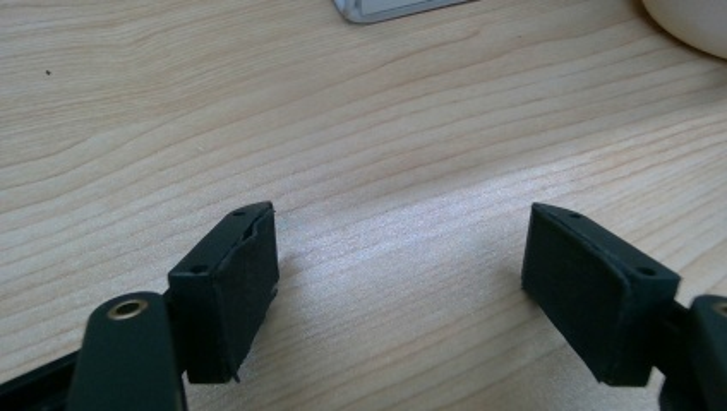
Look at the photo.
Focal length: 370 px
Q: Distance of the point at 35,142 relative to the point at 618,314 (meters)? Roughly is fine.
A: Around 0.18 meters
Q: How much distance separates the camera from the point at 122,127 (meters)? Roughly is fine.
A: Around 0.13 meters
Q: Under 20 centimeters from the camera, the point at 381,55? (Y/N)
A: Y
